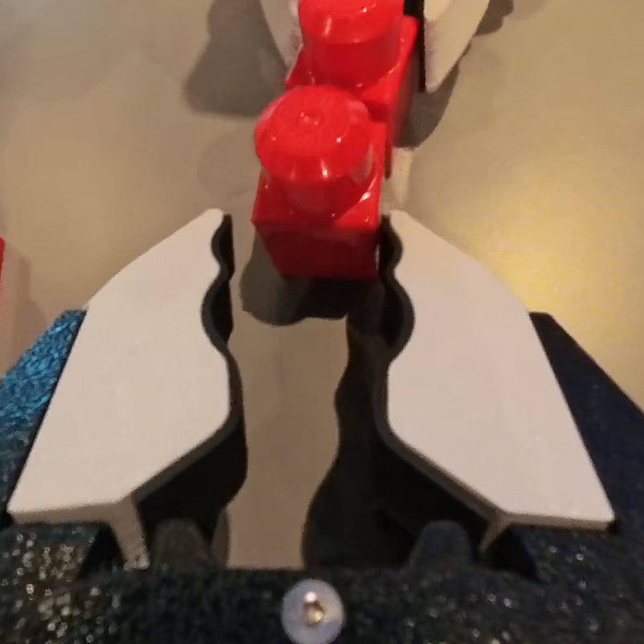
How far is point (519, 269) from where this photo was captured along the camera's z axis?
0.155 m

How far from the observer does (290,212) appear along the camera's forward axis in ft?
0.409

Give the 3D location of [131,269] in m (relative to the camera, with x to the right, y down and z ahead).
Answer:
(-0.038, -0.012, 0.102)

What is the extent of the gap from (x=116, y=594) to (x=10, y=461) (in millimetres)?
26

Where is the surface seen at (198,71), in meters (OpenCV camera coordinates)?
(-0.048, -0.099, 0.188)

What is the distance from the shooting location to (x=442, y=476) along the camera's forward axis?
0.070 meters

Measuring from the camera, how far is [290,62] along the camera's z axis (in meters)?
0.152

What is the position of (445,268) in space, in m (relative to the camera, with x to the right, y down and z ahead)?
(0.025, -0.012, 0.106)

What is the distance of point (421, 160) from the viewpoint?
0.168m

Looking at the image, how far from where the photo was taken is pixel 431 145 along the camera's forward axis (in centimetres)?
16.9

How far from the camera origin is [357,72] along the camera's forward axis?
12.5 centimetres

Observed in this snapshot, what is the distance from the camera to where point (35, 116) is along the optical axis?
190 millimetres

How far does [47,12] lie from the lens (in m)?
0.205
